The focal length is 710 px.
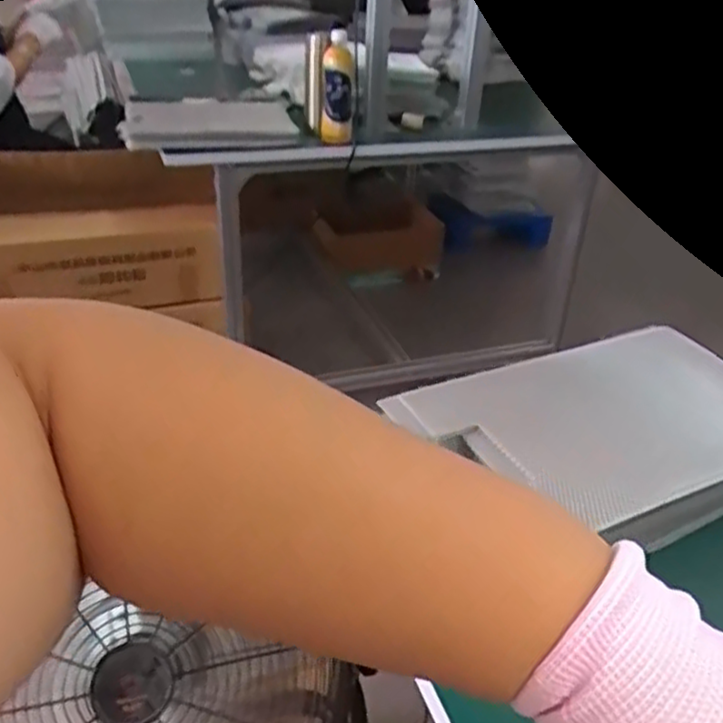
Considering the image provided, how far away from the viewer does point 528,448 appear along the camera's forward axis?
58.5cm

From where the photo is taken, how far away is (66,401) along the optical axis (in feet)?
0.715

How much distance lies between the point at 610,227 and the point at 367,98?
2.417 feet

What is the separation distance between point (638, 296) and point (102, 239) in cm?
136.7

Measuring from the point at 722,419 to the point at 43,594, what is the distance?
0.558 m

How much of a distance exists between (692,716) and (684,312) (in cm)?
192.9

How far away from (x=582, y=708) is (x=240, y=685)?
0.958 metres

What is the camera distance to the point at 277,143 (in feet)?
5.245

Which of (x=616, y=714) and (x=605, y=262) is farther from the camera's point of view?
(x=605, y=262)

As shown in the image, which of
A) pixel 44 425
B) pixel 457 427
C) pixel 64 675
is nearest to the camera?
pixel 44 425

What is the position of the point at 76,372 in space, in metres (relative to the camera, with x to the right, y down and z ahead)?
(-0.088, 0.004, 0.221)

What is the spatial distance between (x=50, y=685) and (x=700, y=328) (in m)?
1.796

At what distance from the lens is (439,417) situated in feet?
1.928

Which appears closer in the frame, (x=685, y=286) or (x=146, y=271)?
(x=146, y=271)

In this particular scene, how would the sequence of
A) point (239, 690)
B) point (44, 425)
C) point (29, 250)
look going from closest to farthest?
point (44, 425), point (239, 690), point (29, 250)

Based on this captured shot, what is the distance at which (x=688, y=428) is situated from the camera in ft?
1.971

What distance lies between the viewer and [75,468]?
0.224 m

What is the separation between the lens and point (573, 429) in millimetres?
606

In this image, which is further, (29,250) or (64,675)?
(29,250)

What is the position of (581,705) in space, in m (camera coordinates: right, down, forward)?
(0.057, 0.089, 0.184)

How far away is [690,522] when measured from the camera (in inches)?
21.78

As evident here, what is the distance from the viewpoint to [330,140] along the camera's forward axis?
5.116 ft

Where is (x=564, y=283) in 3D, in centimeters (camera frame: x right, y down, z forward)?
(54.5, -20.9, 191.0)
